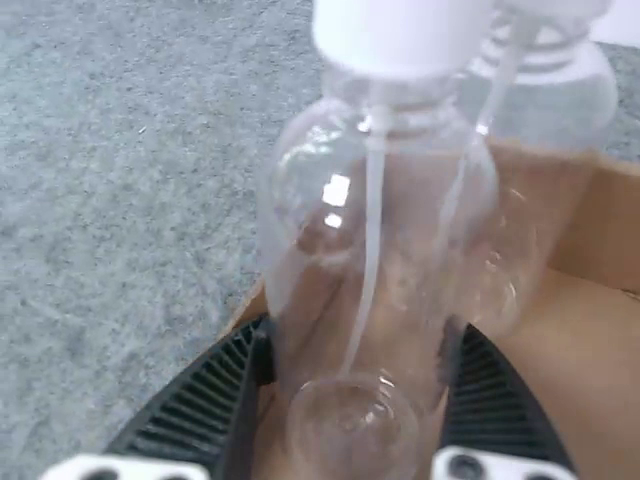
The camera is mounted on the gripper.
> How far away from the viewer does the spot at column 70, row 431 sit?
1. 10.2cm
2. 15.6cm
2
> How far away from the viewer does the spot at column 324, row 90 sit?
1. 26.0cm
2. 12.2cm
1
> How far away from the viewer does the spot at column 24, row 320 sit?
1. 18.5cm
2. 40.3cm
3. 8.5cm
1
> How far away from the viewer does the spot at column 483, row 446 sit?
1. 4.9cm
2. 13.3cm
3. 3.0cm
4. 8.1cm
4
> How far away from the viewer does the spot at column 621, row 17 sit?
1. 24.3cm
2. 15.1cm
1
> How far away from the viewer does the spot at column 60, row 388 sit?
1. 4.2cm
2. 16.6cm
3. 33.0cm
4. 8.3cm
2
